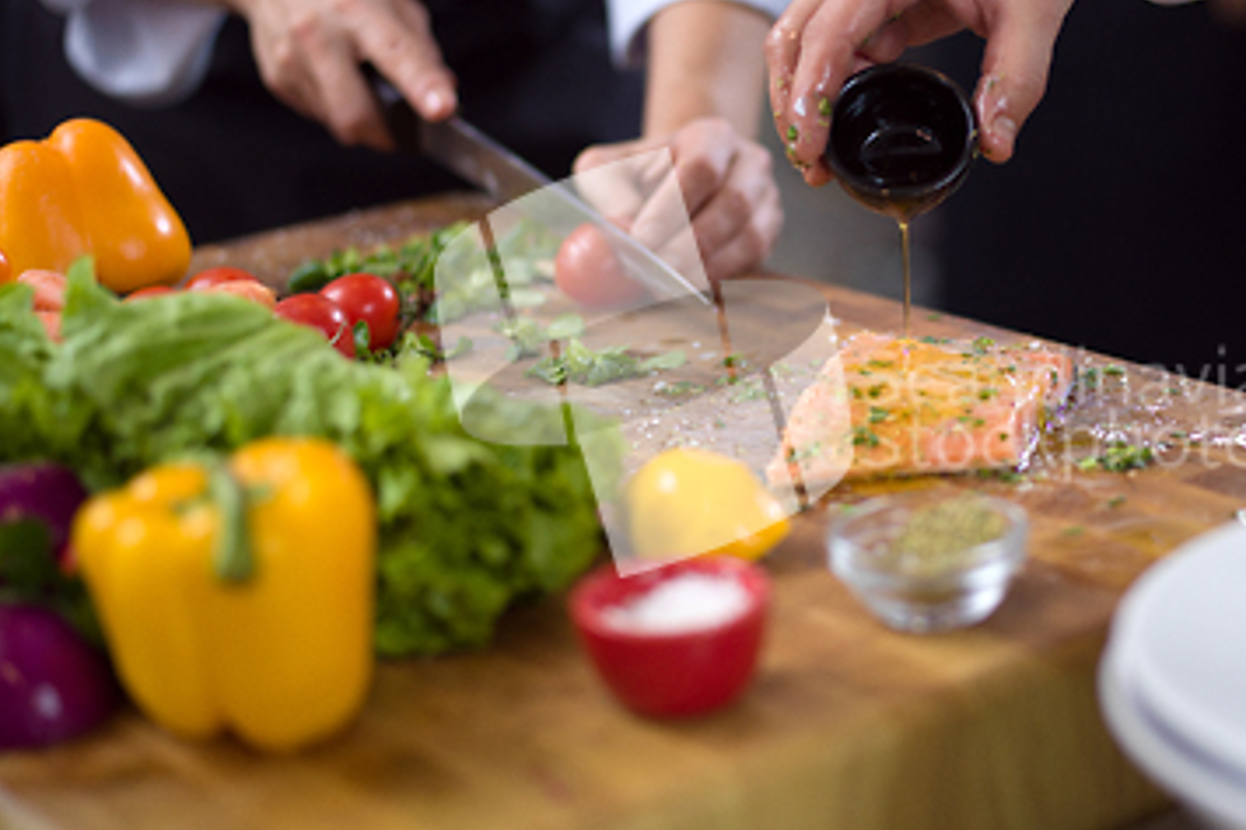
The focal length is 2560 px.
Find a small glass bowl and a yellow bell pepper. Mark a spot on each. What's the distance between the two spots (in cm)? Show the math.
Small glass bowl: at (925, 583), depth ≈ 81.6 cm
Yellow bell pepper: at (239, 590), depth ≈ 75.8 cm
Gap across the image ≈ 20.4 cm
Depth gap = 81.6 − 75.8 = 5.8 cm
Total distance = √(gap across the image² + depth gap²) = √(20.4² + 5.8²) = 21.2 cm
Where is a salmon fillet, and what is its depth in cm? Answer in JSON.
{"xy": [922, 407], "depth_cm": 101.1}
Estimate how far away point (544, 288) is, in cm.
115.1
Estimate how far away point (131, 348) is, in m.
0.840
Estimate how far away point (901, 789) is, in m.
0.792
